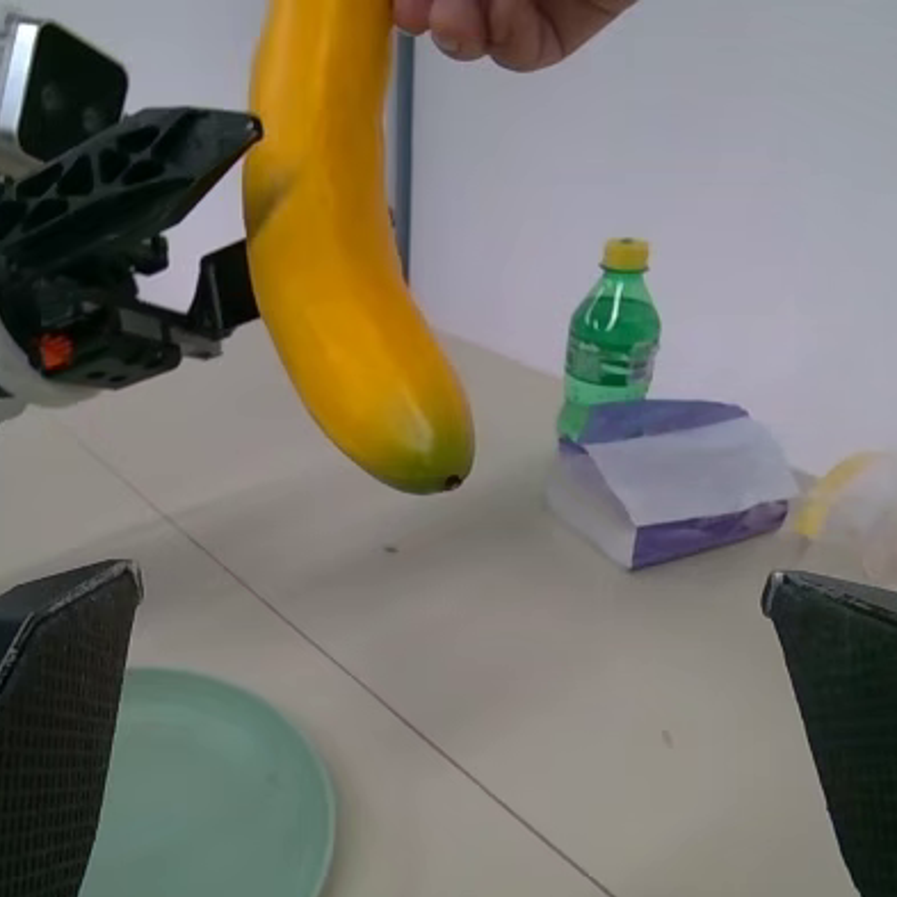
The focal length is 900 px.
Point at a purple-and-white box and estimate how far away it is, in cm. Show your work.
Location: (665, 480)
Endpoints: (550, 507), (776, 444)
Apparent span = sqrt((776 - 550)^2 + (507 - 444)^2) = 235 px
Real span: about 15.4 cm
Distance from the camera = focal length * real span / apparent span = 900 * 15.4 / 235 = 59.0 cm
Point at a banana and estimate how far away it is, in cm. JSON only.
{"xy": [375, 382], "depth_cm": 24.1}
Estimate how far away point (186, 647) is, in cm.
48.8
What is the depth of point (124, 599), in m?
0.10
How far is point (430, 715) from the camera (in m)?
0.44
